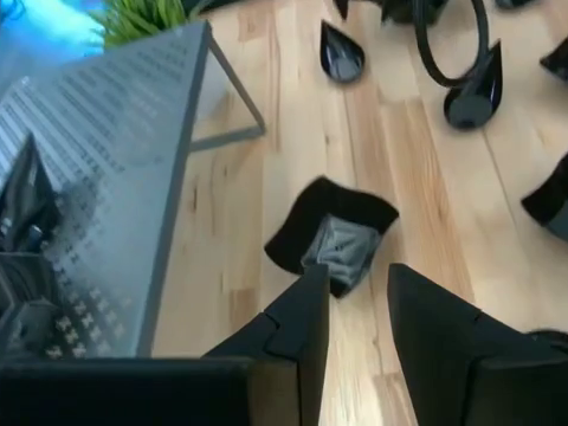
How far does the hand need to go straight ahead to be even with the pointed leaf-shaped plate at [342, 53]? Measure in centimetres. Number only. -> 37.4
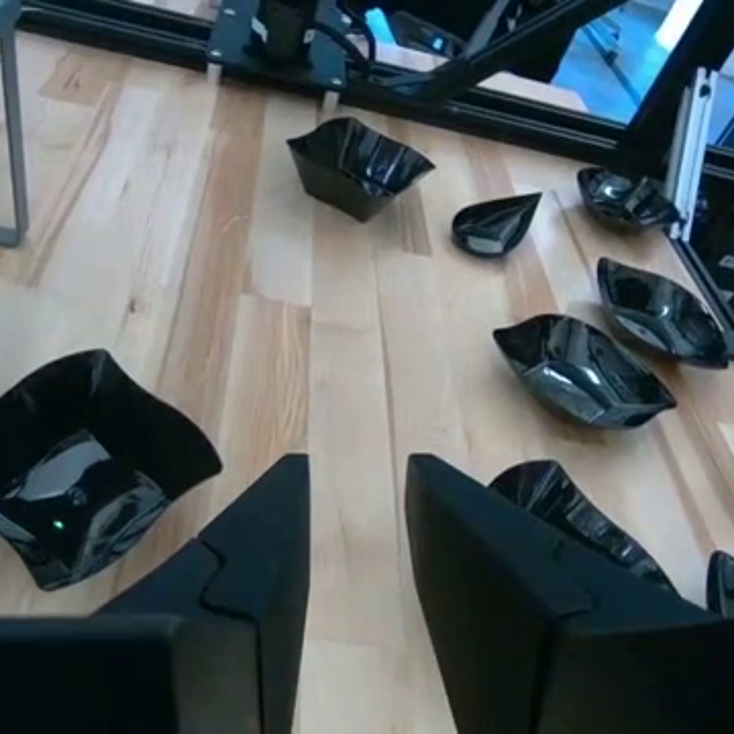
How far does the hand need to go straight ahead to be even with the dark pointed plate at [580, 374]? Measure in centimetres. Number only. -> 25.7
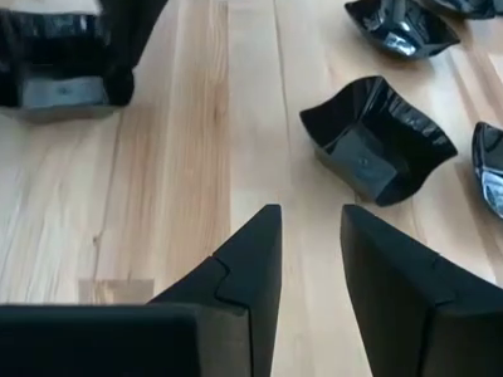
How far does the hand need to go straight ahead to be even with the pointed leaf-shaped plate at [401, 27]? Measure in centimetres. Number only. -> 28.9
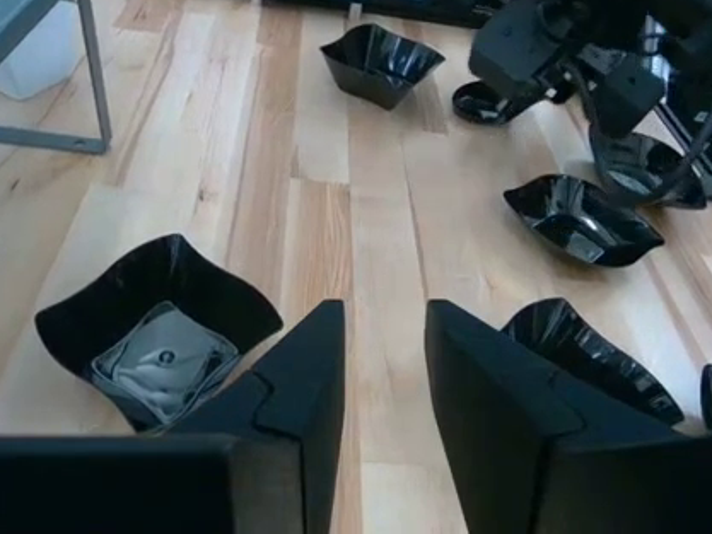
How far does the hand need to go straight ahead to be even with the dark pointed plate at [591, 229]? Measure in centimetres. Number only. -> 25.4
